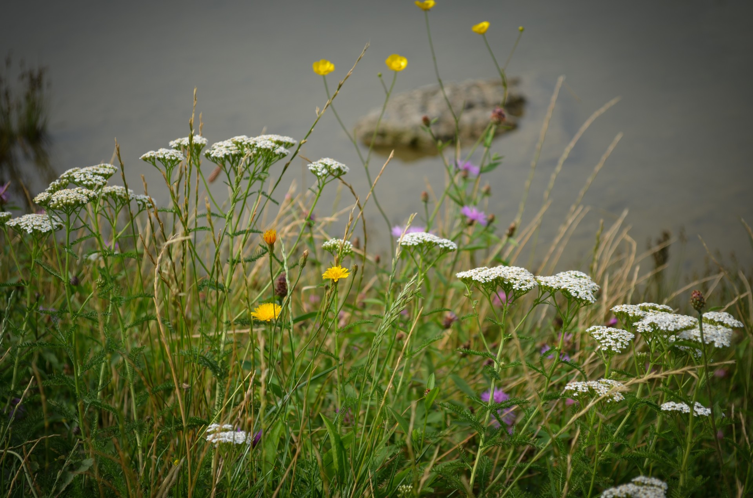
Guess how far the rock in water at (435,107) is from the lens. Approx. 1.613 metres.
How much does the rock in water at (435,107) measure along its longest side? Approx. 0.456 metres.
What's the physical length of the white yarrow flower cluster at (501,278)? Approx. 0.067 metres.
